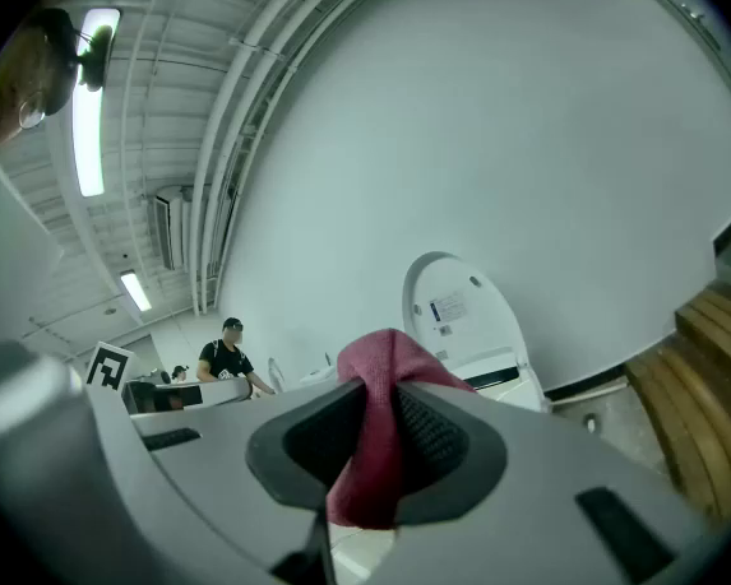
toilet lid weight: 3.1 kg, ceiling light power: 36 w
**Quick one: the lid at (457, 312) or the cloth at (373, 423), which is farther out from the camera?**
the lid

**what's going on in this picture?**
a gripper is holding a piece of fabric near a toilet with its lid up, in a white-walled room with other people working in the background.

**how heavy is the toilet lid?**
3.1 kg

**How much distance separates the camera from point (257, 277)? Round it.**
194 cm

**At what distance from the camera does point (240, 241) appear? Round it.**
198 cm

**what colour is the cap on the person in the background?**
black

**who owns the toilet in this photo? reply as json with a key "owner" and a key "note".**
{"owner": null, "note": "can't tell who owns it from a photo"}

